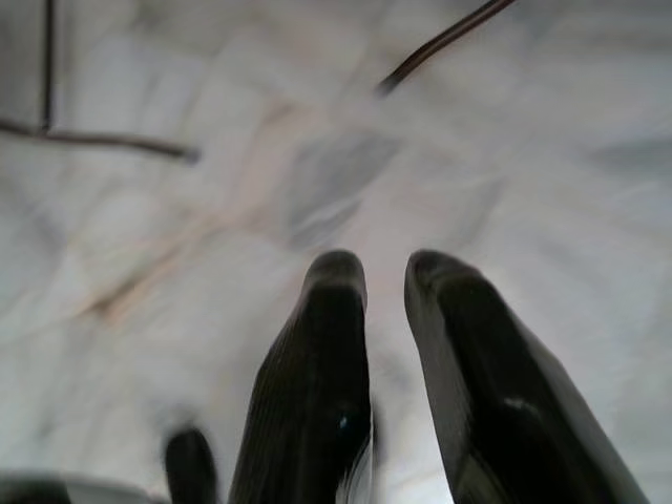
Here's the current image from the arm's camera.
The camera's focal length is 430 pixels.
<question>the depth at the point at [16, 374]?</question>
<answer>30.4 in.</answer>
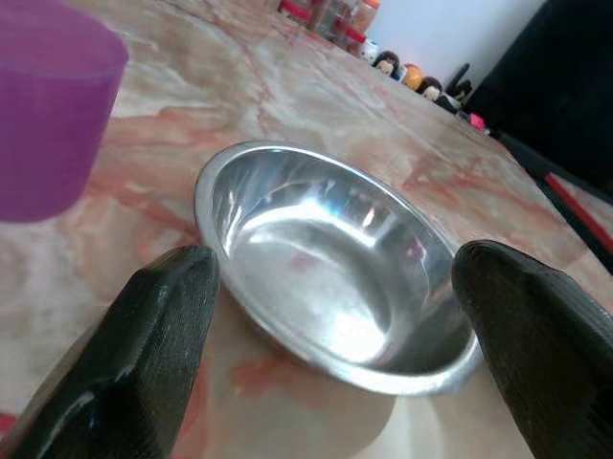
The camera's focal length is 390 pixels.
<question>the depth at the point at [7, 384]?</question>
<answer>5.1 in.</answer>
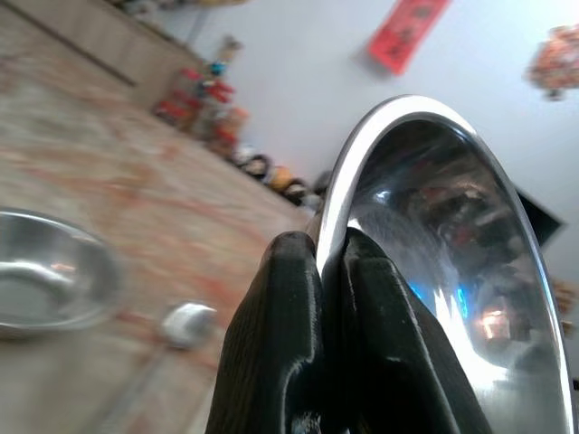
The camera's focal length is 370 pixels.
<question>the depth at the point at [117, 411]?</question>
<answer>9.4 in.</answer>
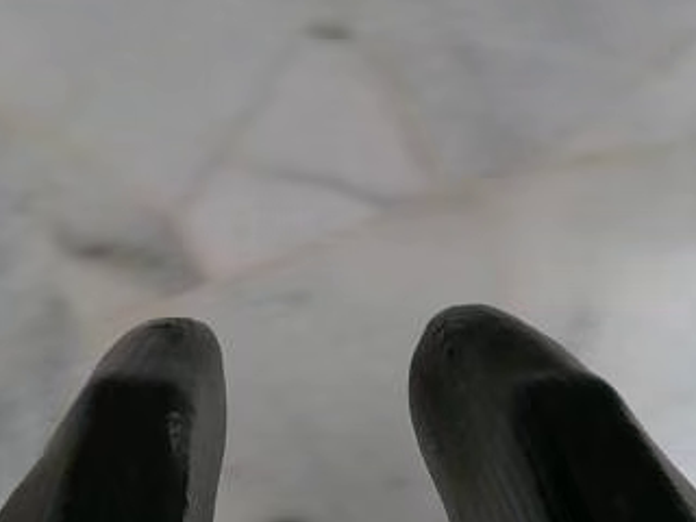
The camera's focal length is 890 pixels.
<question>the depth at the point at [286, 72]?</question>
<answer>29.4 in.</answer>
